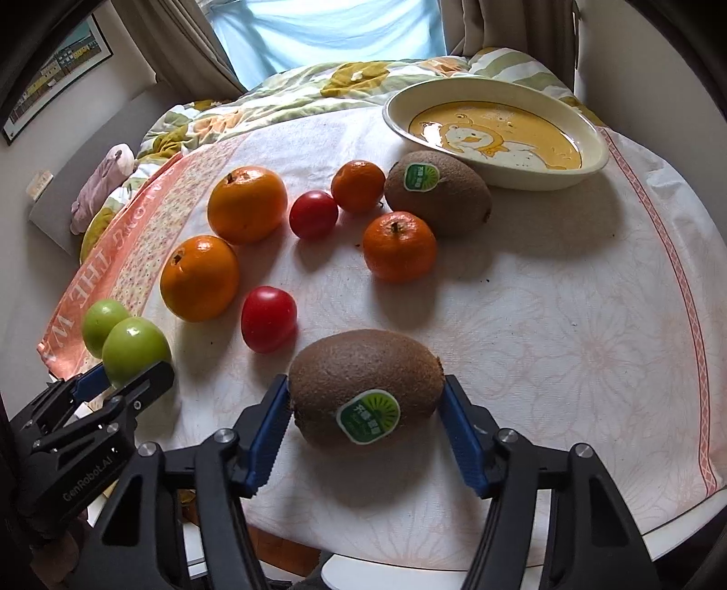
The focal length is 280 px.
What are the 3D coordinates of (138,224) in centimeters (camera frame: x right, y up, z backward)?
(-31.9, 12.0, -28.4)

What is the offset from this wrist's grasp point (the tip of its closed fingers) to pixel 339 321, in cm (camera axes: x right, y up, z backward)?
(-1.4, 3.1, -2.0)

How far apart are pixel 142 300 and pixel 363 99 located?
0.78 m

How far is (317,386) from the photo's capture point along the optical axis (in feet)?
0.31

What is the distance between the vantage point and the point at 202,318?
6.13 inches

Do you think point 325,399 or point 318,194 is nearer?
point 325,399

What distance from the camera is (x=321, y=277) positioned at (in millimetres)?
165

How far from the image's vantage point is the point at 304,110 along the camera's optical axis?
0.67 m

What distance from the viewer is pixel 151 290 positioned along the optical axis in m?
0.21

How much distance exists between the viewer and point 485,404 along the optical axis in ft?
0.37

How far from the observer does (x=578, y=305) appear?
4.80 inches

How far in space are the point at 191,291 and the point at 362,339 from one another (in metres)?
0.11

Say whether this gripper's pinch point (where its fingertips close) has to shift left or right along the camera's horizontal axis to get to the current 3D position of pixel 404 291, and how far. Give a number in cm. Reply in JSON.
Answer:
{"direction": "right", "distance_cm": 2.0}

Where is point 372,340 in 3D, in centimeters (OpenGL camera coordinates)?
(0.3, -1.1, -10.3)

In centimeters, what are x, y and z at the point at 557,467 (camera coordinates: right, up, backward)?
(5.9, -4.8, -6.0)

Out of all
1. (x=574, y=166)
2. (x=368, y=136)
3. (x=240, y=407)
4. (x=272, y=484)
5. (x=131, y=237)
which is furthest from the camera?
(x=131, y=237)

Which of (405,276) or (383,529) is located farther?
(405,276)

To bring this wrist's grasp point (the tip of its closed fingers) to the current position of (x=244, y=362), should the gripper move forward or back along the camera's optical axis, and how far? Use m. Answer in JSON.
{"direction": "forward", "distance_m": 0.021}

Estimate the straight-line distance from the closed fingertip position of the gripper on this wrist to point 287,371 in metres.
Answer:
0.04

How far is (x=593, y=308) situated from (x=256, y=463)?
175mm

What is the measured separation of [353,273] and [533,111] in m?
0.27

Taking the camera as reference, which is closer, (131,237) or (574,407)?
(574,407)

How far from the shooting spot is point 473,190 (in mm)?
131

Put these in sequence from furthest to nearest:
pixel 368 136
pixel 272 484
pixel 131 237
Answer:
1. pixel 131 237
2. pixel 368 136
3. pixel 272 484

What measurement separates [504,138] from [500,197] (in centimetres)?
8.3

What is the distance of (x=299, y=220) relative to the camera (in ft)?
0.55

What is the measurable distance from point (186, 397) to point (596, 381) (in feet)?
0.78
